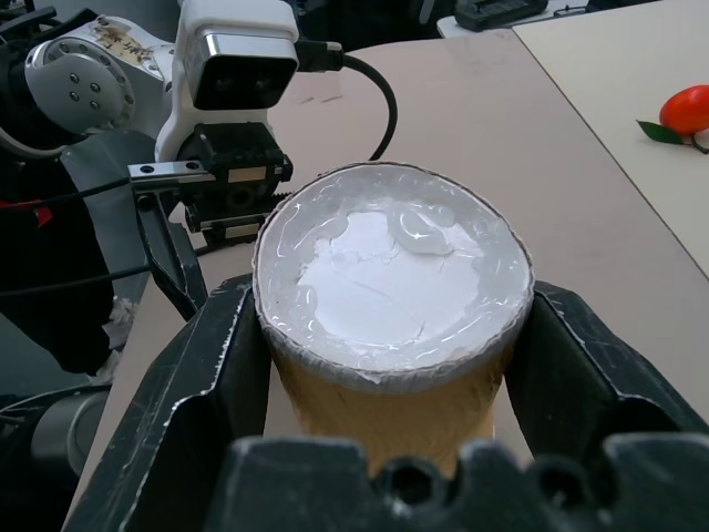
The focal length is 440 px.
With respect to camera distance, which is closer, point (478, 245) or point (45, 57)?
point (478, 245)

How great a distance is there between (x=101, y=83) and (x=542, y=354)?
0.941 ft

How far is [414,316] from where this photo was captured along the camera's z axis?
0.080 m

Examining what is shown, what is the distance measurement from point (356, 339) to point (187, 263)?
0.128 metres

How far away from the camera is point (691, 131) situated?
36.8cm

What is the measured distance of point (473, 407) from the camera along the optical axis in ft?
0.276

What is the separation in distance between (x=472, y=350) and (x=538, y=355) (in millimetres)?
16

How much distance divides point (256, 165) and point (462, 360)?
0.155 meters

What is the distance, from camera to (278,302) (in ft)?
0.271

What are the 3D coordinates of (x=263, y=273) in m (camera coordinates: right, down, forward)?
(-0.017, 0.002, 0.088)

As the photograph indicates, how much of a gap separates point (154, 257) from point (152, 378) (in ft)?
0.412

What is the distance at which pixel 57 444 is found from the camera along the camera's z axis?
362 mm

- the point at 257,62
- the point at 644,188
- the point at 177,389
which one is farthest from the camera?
the point at 644,188

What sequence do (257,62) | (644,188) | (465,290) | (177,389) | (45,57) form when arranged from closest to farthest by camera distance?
(177,389), (465,290), (257,62), (45,57), (644,188)

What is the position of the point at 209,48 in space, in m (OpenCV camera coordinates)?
(-0.050, -0.079, 0.159)

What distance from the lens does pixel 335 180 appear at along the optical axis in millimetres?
105

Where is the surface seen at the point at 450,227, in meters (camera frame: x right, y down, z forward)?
(0.022, -0.008, 0.095)

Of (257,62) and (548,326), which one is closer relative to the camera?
(548,326)

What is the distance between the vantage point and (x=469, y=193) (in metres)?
0.102

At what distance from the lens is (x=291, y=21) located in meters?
0.176

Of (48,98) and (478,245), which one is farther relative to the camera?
(48,98)

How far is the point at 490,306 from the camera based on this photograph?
0.079 meters
